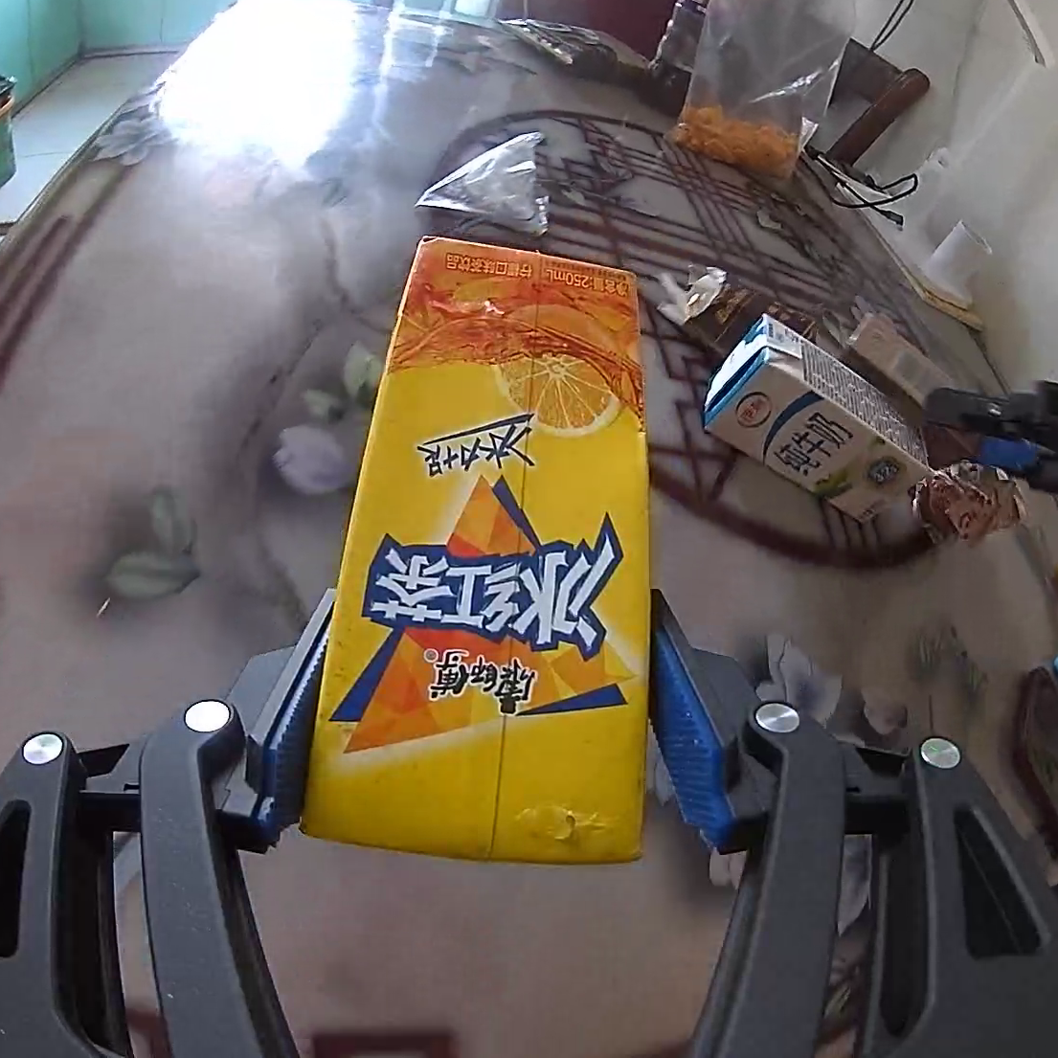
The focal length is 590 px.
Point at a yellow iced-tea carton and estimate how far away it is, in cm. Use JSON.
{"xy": [484, 671], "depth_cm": 8.9}
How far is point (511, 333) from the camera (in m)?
0.124
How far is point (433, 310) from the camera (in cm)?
12.5
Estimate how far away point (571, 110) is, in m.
0.452
